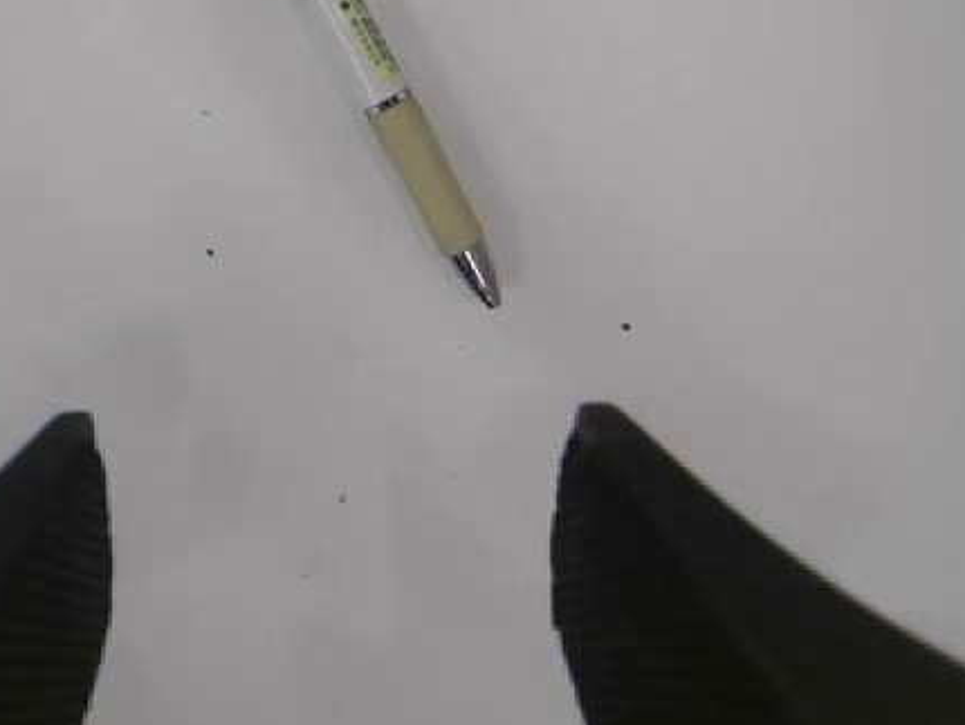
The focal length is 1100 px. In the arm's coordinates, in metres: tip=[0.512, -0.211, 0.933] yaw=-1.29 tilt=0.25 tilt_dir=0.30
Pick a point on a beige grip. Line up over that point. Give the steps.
Beige grip: pixel (405, 129)
Going straight down, the gripper lands at: (318, 211)
Offset right in the image ≈ 0.020 m
Offset up in the image ≈ 0.021 m
Image right, in the arm's axes = (cos(yaw), sin(yaw)) = (cos(-1.29), sin(-1.29)) = (0.277, -0.961)
Image up, in the arm's axes = (-sin(yaw), cos(yaw)) = (0.961, 0.277)
Move = offset right × image right + offset up × image up = 0.020 × (0.277, -0.961) + 0.021 × (0.961, 0.277) = (0.026, -0.013) m
New position = tip + move = (0.512, -0.211) + (0.026, -0.013) = (0.538, -0.224) m
Distance to move = √(0.026² + (-0.013)²) = 0.029 m
Lined up before the move (within 0.02 m)? 0.029 ≥ 0.02, so no
